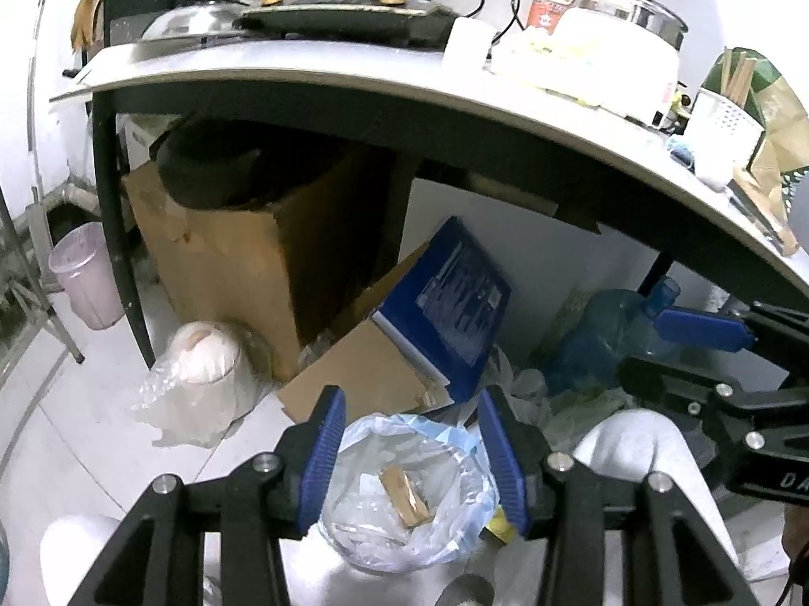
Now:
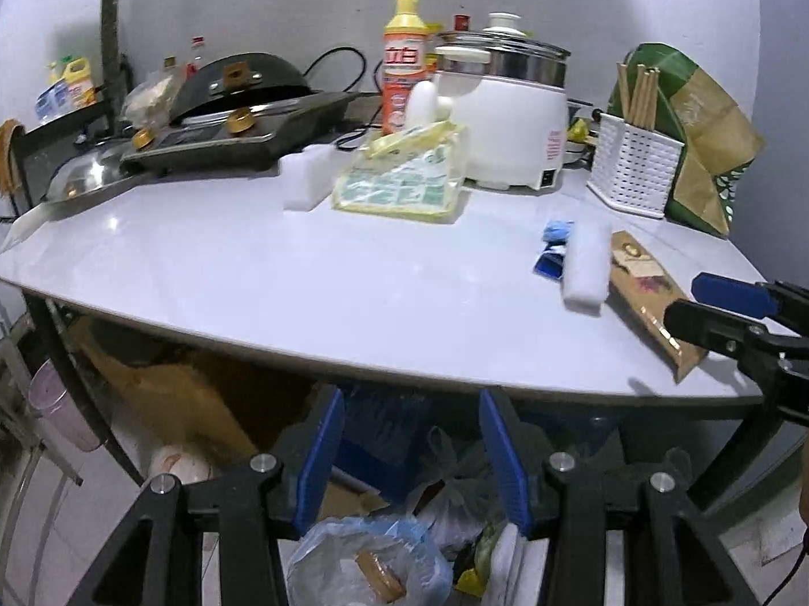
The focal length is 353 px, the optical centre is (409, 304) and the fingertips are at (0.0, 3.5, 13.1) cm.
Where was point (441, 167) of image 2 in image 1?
[590, 71]
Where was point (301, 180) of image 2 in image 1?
[474, 42]
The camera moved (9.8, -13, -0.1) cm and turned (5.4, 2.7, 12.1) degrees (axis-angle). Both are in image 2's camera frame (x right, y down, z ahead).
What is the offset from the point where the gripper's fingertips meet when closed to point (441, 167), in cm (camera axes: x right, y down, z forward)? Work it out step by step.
In image 1: (590, 71)
Lens distortion: too large to triangulate
Estimated depth ≈ 31.6 cm
Right of the camera ≈ 3.1 cm
Down from the camera ≈ -13.0 cm
From the fingertips = (right, down, depth) − fingertips = (3.1, -13.0, 31.6) − (0.0, 3.5, 13.1) = (3.1, -16.5, 18.5) cm
Between the fingers? no
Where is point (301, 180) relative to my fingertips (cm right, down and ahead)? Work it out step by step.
In image 1: (474, 42)
Lens distortion: too large to triangulate
Estimated depth ≈ 31.0 cm
Right of the camera ≈ -10.2 cm
Down from the camera ≈ -11.8 cm
From the fingertips = (right, down, depth) − fingertips = (-10.2, -11.8, 31.0) − (0.0, 3.5, 13.1) = (-10.2, -15.3, 17.9) cm
Between the fingers? no
